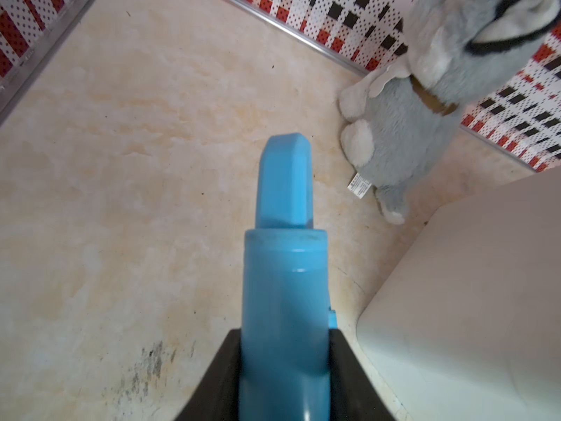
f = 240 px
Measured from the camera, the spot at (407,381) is 23.2 cm away.
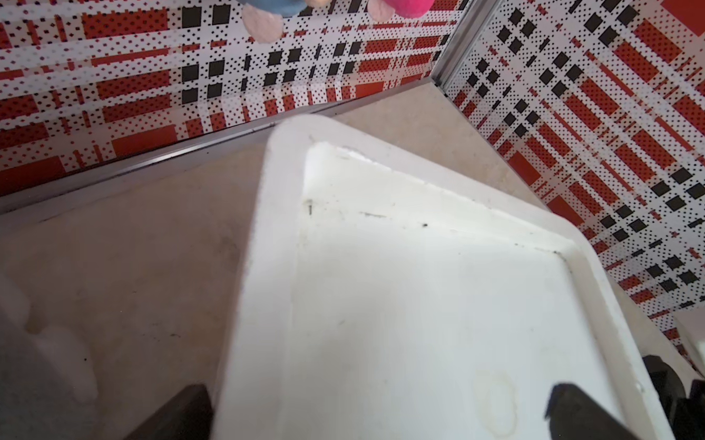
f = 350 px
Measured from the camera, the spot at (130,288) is 35.2 cm away.
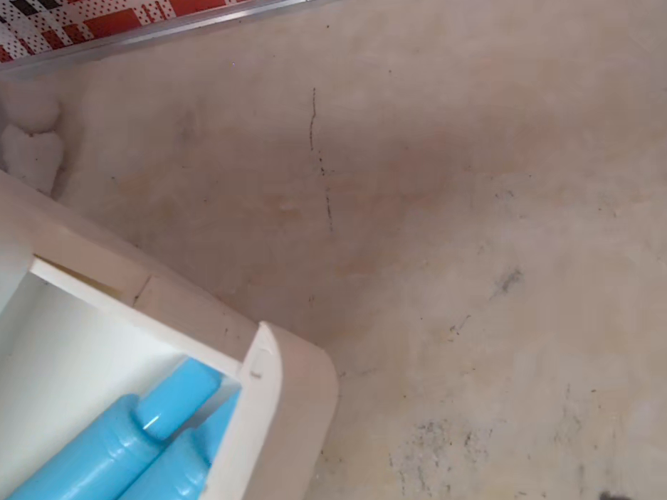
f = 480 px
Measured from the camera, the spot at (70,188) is 53.1 cm away.
